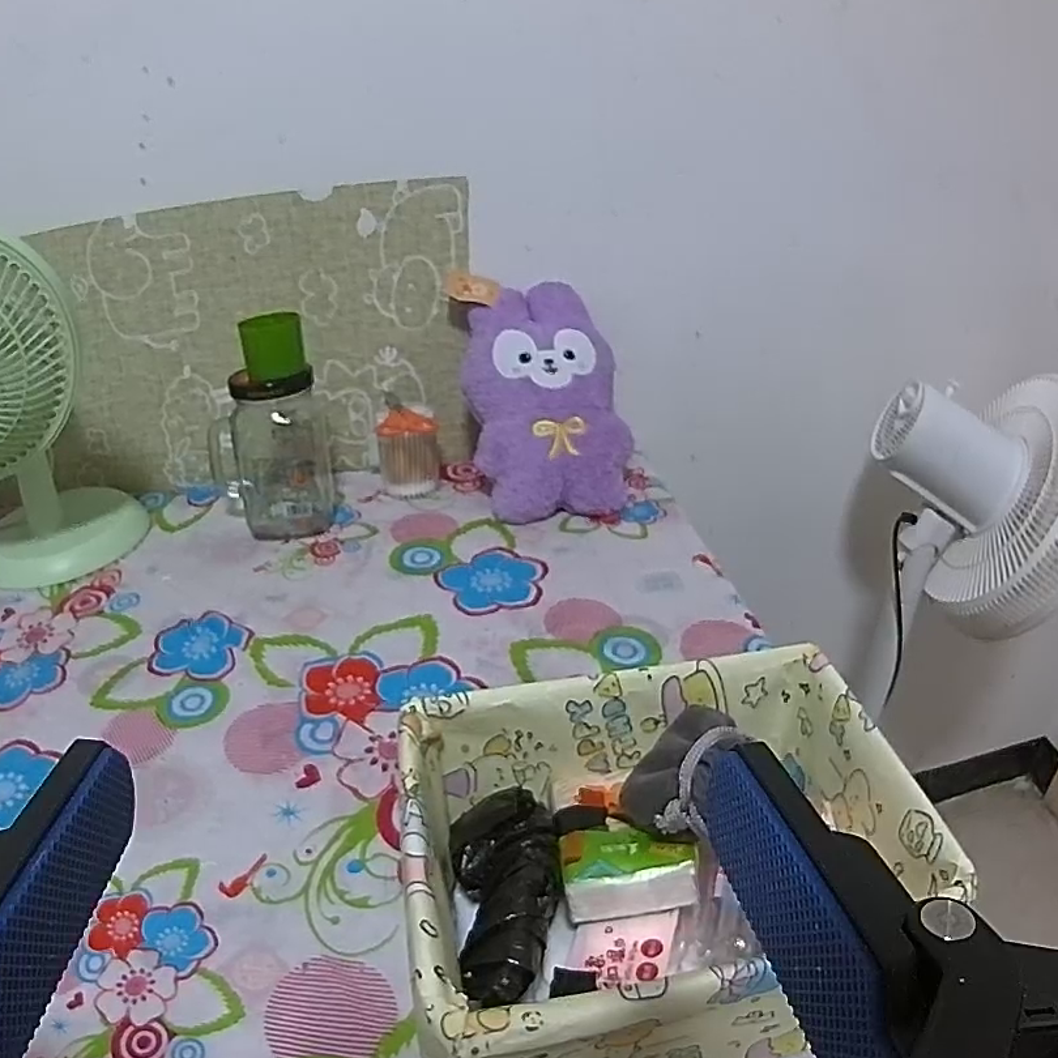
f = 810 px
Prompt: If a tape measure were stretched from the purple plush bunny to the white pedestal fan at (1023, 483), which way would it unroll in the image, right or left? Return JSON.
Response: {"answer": "right"}

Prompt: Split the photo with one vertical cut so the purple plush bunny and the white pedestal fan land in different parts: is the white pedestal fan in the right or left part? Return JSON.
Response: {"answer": "right"}

